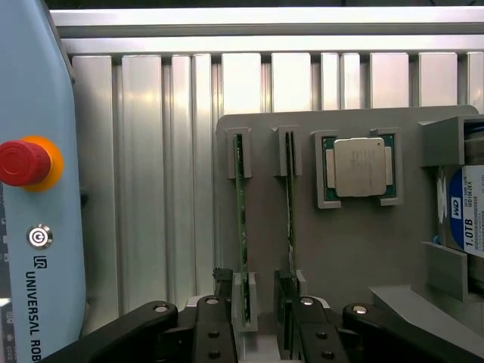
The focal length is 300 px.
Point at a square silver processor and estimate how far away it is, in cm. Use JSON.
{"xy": [360, 170], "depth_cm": 21.8}
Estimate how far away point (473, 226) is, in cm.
19.3
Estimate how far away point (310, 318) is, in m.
0.094
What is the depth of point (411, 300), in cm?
21.3
